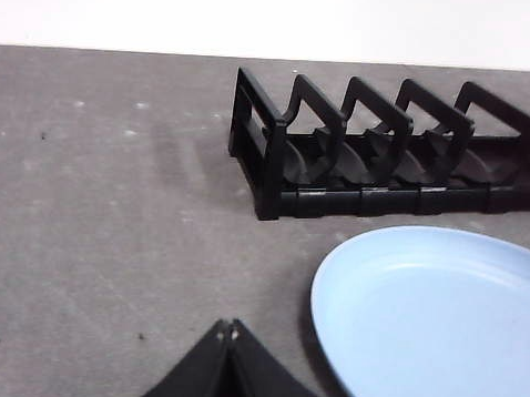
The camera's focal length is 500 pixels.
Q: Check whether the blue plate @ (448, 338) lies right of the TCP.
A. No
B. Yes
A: B
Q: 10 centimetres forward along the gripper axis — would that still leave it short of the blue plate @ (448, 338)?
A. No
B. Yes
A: B
